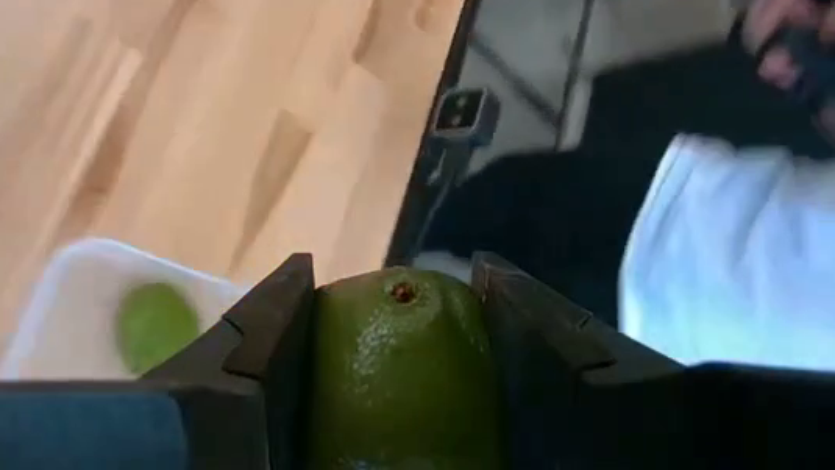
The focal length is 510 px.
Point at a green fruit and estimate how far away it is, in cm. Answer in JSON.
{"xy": [403, 402], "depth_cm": 7.7}
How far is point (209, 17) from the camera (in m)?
0.327
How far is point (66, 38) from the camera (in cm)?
27.5
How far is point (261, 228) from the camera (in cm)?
34.5
